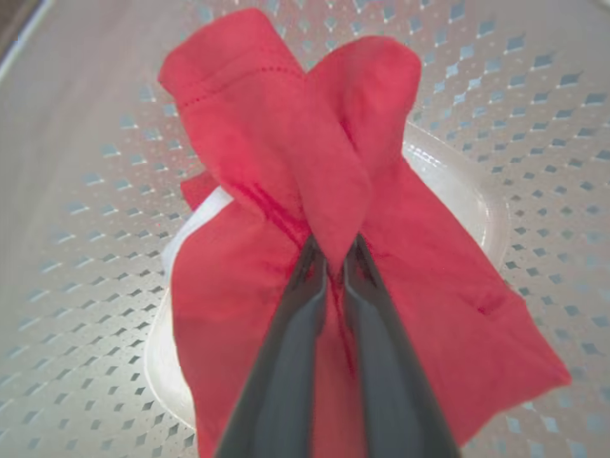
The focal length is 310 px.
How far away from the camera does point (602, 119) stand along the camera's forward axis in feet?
0.32

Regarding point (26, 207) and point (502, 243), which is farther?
point (502, 243)

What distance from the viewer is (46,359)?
0.539 feet

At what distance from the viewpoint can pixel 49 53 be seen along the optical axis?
10.0 cm

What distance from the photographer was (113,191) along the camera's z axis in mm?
158

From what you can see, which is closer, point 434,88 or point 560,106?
point 560,106

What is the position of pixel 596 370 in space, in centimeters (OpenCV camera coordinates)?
(11.3, 5.6, 10.6)

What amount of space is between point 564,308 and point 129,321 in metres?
0.25

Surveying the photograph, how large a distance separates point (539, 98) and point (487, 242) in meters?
0.10

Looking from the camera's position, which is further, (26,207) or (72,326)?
(72,326)

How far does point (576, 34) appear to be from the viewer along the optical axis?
84 millimetres

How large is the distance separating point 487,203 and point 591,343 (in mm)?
99

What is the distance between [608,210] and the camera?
11.0cm

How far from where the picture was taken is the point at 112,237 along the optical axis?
0.17 meters

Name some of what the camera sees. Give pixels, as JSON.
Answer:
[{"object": "clothing", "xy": [267, 145]}]

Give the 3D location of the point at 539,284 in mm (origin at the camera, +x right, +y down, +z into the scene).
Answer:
(119, 29, 143)

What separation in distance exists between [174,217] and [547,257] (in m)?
0.21

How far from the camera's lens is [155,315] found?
0.23m
